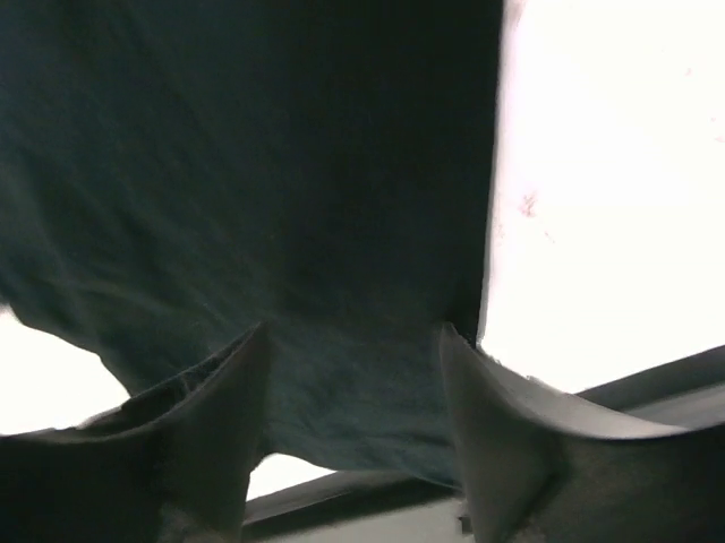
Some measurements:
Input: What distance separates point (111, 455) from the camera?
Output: Roughly 5 cm
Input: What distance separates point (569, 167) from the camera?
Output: Roughly 12 cm
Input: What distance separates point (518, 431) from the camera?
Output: Roughly 7 cm
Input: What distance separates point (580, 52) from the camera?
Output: Roughly 10 cm
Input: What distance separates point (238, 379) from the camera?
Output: Roughly 10 cm
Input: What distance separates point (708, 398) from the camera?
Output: Roughly 15 cm
